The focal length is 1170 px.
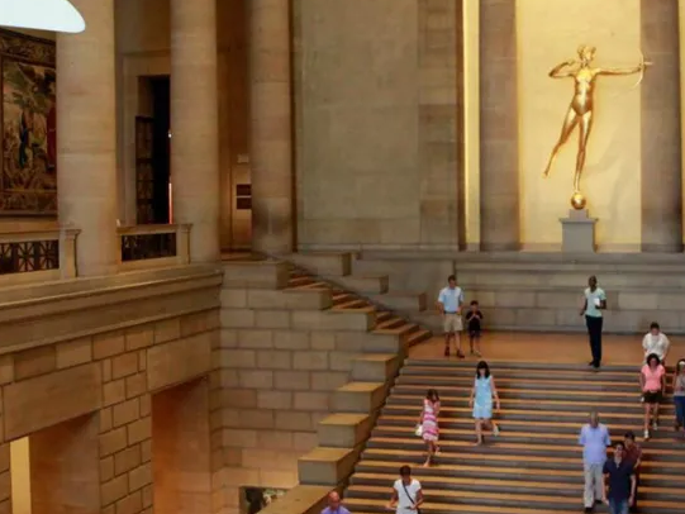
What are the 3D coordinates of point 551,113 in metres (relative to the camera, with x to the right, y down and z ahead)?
(4.74, -3.27, 26.34)

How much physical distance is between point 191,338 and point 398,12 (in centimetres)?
959

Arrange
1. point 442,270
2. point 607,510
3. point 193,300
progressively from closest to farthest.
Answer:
point 607,510 → point 193,300 → point 442,270

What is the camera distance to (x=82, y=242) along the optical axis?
17421 millimetres

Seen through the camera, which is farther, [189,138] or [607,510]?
[189,138]

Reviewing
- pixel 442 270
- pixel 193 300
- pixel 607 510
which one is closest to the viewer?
pixel 607 510

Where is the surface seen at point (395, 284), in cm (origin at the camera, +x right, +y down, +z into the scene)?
(113, 57, 2466)

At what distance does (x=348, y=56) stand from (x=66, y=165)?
32.4 feet

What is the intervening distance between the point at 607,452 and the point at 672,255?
9.03m

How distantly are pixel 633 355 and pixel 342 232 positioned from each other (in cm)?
819

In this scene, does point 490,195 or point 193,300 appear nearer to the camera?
point 193,300

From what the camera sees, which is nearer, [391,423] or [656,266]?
[391,423]

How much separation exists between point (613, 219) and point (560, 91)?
3141 mm

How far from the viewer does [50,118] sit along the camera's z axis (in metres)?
24.8

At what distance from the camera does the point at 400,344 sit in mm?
20227

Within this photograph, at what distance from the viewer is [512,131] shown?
25114 millimetres

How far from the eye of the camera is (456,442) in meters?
17.8

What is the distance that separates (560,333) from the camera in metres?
23.1

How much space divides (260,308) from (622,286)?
7347mm

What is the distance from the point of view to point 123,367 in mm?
17620

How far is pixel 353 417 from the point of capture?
60.2 ft

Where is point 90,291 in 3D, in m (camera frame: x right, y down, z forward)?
(-3.48, 0.49, 16.71)

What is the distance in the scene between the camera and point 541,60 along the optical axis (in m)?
26.5
